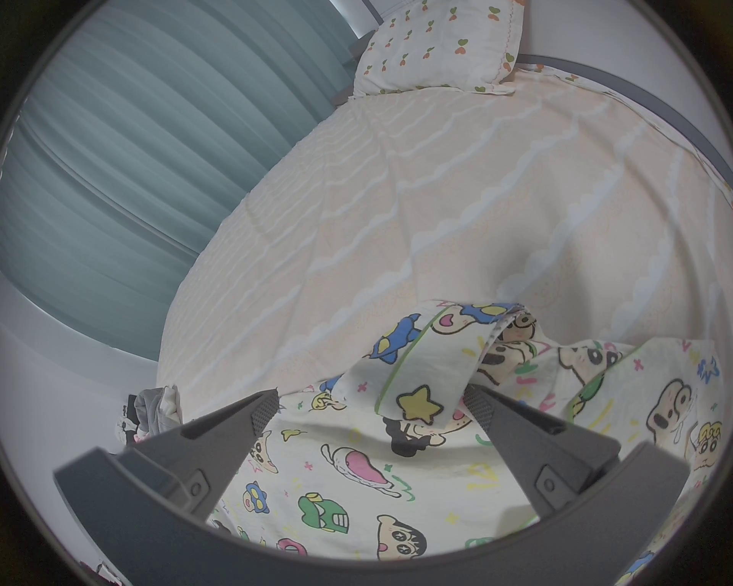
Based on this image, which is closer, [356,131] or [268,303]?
[268,303]

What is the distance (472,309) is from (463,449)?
81 millimetres

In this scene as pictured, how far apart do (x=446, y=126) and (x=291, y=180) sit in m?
0.410

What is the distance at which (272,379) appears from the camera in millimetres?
201

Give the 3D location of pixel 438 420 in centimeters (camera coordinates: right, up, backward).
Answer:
(3.5, -6.2, -8.3)

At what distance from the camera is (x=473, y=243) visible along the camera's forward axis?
0.147m

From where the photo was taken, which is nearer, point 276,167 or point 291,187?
point 291,187

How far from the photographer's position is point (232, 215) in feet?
2.508

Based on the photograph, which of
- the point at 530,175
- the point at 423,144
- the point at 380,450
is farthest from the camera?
the point at 423,144

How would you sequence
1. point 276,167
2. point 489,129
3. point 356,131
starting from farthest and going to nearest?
point 276,167 → point 356,131 → point 489,129

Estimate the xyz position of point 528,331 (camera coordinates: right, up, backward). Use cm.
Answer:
(9.0, -2.1, -8.9)

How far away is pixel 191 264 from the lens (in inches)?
44.60

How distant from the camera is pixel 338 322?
7.21 inches

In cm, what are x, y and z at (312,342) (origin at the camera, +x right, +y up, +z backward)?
(-5.4, -4.9, -19.1)

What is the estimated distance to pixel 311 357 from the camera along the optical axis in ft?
0.598

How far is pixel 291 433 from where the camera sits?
14.9cm

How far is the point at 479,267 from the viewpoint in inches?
5.42

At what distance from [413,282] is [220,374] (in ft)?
1.136

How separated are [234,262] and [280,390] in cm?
39.9

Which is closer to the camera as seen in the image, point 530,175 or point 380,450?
point 380,450

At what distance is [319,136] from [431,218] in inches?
25.65

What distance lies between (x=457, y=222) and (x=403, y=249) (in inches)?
2.16

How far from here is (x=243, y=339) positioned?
0.272 meters
